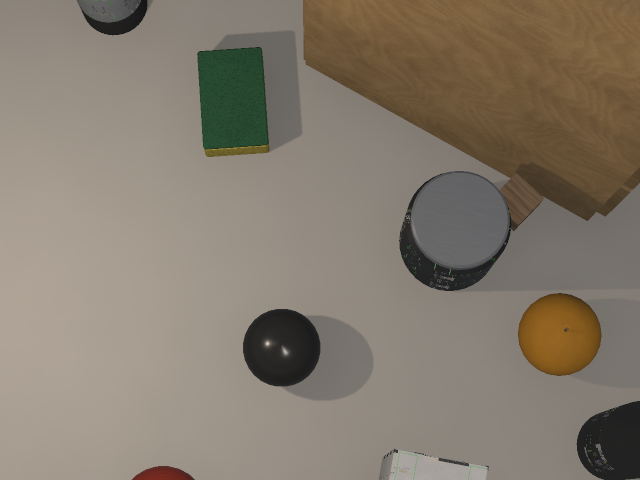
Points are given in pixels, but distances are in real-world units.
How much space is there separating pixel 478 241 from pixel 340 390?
0.199 metres

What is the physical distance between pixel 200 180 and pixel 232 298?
110mm

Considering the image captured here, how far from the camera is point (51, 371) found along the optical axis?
1.435 m

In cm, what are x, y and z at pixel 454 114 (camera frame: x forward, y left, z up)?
(137.0, -11.2, 10.5)

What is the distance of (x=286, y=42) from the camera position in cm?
148.5

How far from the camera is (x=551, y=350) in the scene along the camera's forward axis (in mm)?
1380

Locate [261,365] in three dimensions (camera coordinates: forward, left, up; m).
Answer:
(1.381, 0.049, -0.105)

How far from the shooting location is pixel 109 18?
56.47 inches

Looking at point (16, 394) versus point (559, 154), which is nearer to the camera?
point (559, 154)

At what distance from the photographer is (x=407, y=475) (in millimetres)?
1219

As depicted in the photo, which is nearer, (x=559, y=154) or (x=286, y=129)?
(x=559, y=154)

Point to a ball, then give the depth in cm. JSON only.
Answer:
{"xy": [281, 347], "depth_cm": 137.3}

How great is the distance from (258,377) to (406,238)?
0.174m

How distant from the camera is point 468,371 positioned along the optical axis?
1.437m

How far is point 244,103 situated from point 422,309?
0.784 feet

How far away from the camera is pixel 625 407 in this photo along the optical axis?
4.234ft

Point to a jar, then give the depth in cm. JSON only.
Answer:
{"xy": [454, 230], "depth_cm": 133.2}

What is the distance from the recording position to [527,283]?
4.759ft
